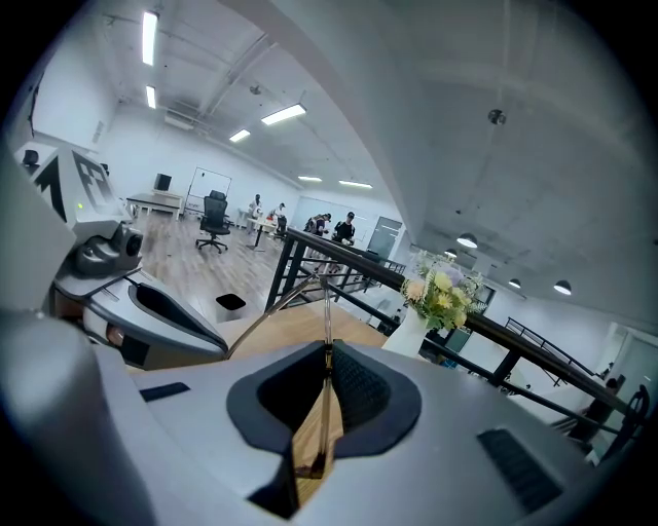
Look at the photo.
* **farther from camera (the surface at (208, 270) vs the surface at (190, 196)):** the surface at (190, 196)
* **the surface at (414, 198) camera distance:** 9.4 feet
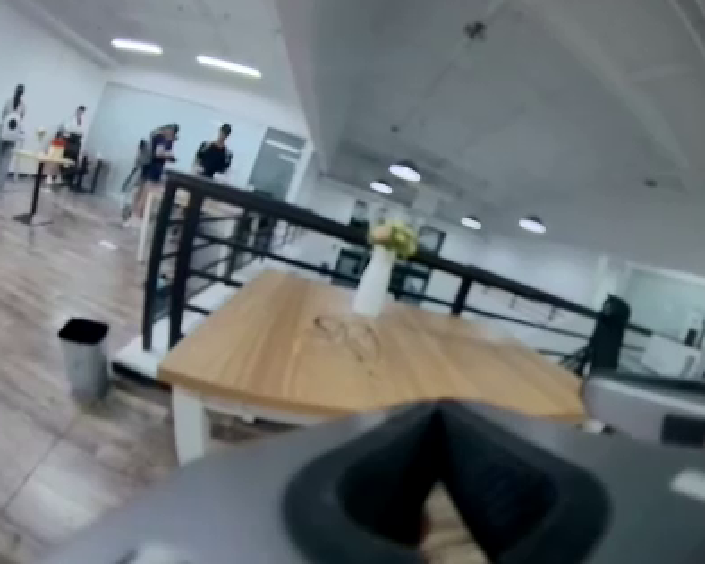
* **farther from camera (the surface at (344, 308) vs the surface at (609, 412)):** the surface at (344, 308)
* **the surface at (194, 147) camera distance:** 14.8 feet
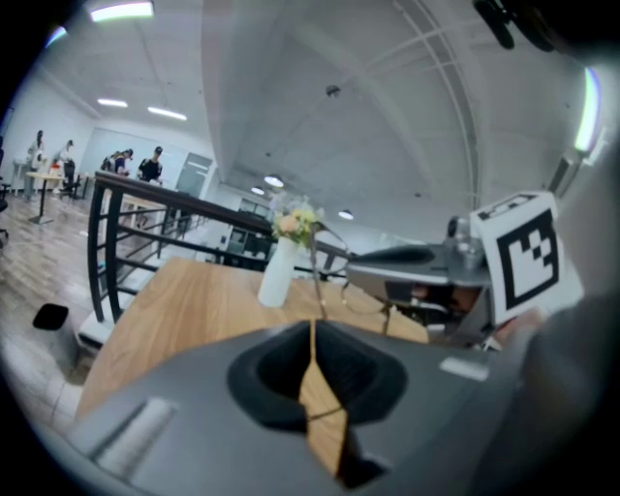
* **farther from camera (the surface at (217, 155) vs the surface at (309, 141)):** the surface at (309, 141)
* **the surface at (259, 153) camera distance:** 12.8 feet
